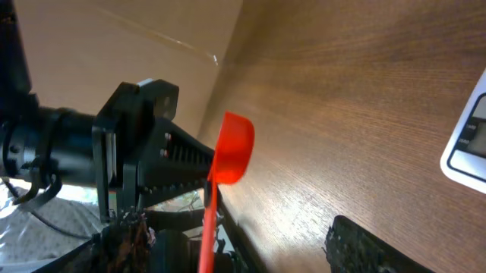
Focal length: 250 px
Estimate the straight-line distance from the gripper tips to the scale at <463, 160>. (Unit: cm) Round it. Tell me briefly. 17 centimeters from the fingertips.
Estimate the straight-line distance from the gripper tips to the scoop at <233, 150>. (Unit: cm) Round it. Tell me briefly. 8 centimeters from the fingertips.
